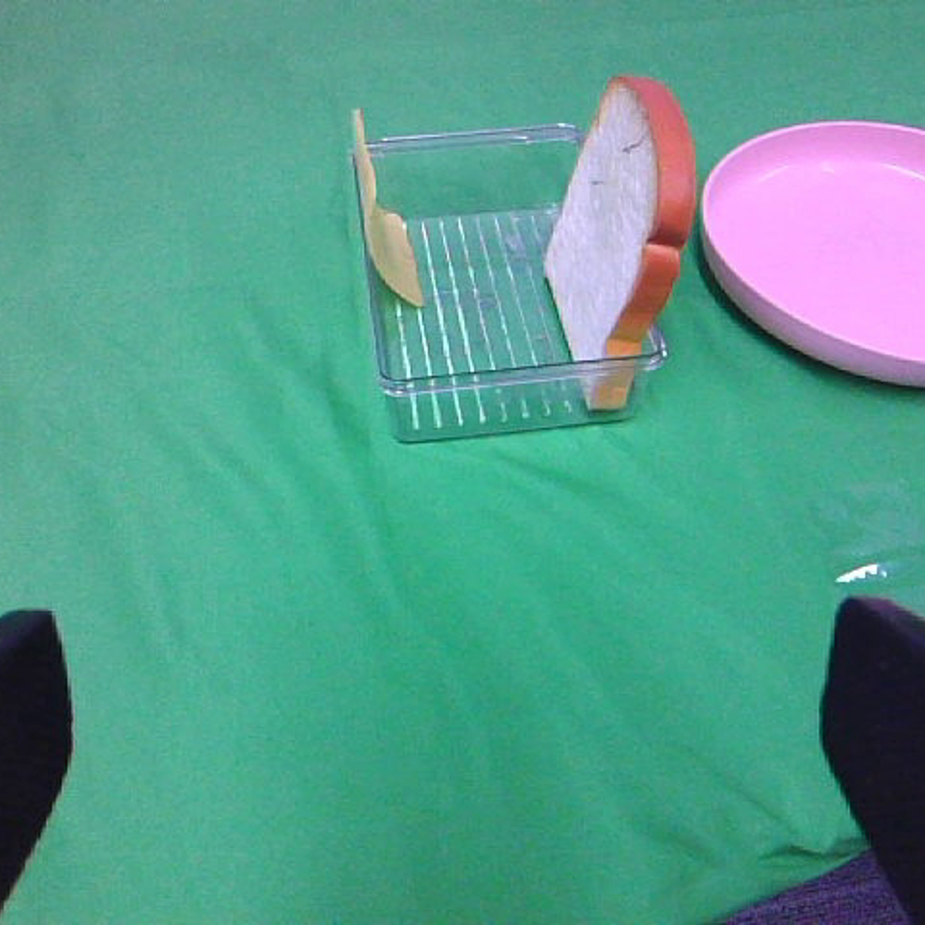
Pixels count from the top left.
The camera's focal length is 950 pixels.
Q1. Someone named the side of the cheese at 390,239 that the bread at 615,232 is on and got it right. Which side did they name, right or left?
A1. Right.

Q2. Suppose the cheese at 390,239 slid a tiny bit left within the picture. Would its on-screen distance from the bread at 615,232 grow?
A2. Yes.

